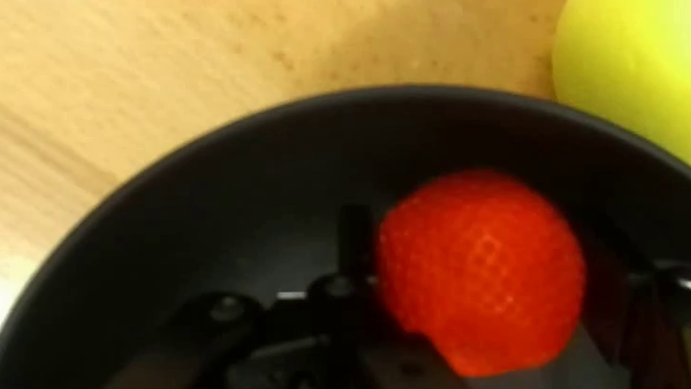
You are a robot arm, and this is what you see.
How much further from the lens than the red fruit @ (484, 265) is pixel (295, 73) in centimetres?
=> Around 4.4cm.
Report the point-to-point distance between the red fruit @ (484, 265) and pixel (61, 311). Give it in centimetres.
=> Around 8.3cm.
What's the camera's distance to pixel (51, 137) in centimetres?
=> Around 18.2cm.
How far from the camera would you say pixel (61, 311) is in centimetres?
=> Around 13.5cm.
What is the true 3D distance from pixel (570, 299) to pixel (51, 137) in centimetres?
=> Around 13.4cm.
How far does the camera sit from pixel (352, 273) in centimetres?
=> Around 13.6cm.
